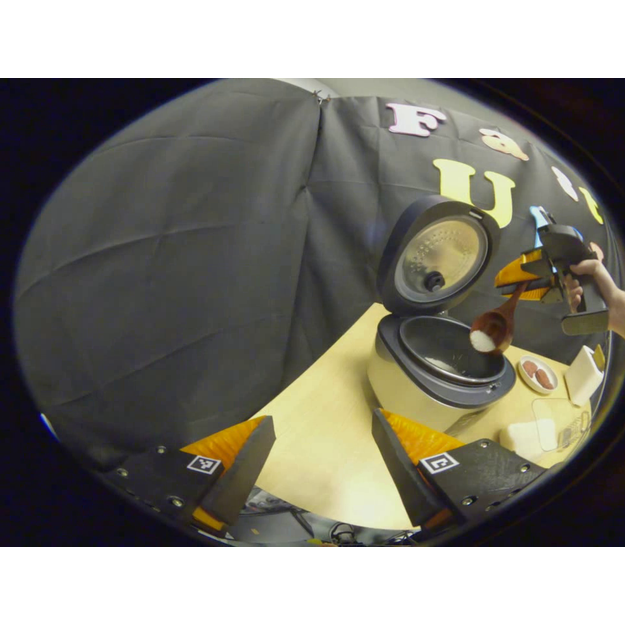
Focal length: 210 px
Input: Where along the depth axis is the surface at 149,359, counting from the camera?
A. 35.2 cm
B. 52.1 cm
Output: B
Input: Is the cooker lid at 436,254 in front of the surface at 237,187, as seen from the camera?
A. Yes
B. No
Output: A
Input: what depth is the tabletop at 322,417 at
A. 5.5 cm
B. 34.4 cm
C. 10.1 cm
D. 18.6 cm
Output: B
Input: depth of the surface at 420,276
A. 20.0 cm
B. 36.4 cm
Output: B
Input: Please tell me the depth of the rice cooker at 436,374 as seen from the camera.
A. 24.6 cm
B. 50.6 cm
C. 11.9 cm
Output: A
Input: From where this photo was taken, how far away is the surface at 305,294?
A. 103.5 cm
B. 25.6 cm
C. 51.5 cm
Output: A
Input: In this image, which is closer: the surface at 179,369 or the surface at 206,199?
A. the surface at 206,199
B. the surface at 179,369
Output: A
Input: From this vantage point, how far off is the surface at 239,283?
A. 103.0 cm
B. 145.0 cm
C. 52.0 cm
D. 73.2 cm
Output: D
